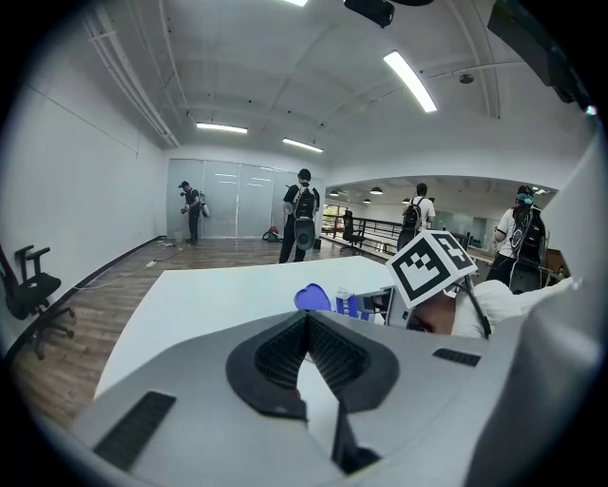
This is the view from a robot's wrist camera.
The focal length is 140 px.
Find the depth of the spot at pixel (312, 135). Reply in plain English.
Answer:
The spot at pixel (312, 135) has a depth from the camera of 3.98 meters.
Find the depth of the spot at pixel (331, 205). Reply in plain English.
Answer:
The spot at pixel (331, 205) has a depth from the camera of 5.71 meters.
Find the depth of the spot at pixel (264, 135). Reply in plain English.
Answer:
The spot at pixel (264, 135) has a depth from the camera of 3.92 meters.
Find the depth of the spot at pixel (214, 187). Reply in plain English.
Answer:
The spot at pixel (214, 187) has a depth from the camera of 3.71 meters.
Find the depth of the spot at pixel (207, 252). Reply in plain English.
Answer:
The spot at pixel (207, 252) has a depth from the camera of 2.71 meters.
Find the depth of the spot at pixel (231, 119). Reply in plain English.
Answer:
The spot at pixel (231, 119) has a depth from the camera of 3.05 meters.
